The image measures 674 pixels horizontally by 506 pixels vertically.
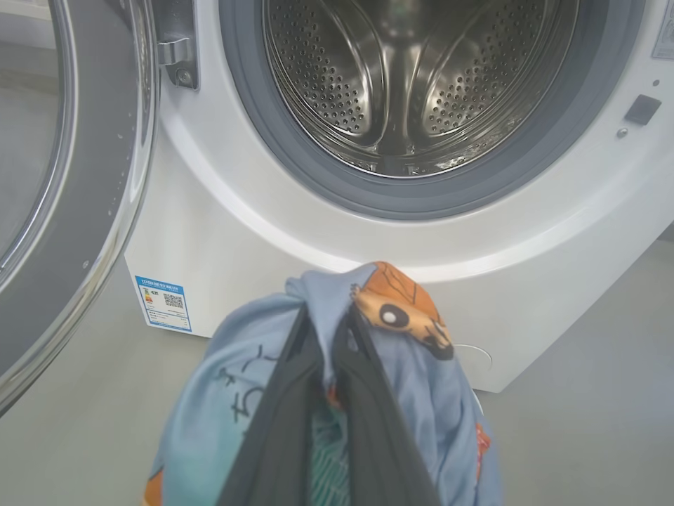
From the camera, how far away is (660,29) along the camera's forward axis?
238mm

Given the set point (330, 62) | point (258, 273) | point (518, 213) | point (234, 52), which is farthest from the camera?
point (330, 62)

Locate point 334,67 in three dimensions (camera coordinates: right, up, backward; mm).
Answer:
(-4, 286, -530)

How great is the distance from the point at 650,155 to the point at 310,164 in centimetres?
30.1

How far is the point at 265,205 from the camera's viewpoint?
0.37 metres

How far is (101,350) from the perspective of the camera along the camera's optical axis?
19.57 inches

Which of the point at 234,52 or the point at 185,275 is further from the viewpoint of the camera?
the point at 185,275

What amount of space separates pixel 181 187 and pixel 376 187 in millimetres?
199

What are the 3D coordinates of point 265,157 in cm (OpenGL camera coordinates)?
(-7.0, 9.2, -33.8)

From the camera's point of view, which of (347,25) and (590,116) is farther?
(347,25)

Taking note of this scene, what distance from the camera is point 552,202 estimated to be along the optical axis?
1.110ft

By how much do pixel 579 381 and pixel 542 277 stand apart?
1.250ft

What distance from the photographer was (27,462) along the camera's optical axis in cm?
38.3

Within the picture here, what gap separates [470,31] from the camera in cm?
49.8

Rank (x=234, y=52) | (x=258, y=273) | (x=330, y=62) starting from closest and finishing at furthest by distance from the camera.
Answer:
(x=234, y=52) → (x=258, y=273) → (x=330, y=62)

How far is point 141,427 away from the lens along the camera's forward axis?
1.427 feet

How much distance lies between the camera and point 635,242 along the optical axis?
0.34 metres

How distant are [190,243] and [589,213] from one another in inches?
16.45

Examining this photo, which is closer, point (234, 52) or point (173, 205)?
point (234, 52)

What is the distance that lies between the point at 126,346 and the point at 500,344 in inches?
20.94

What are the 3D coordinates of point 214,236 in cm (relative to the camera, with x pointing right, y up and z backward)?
(-13.6, 1.8, -38.7)

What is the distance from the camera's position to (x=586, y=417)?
1.875 ft

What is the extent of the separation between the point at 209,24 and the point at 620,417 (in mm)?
812
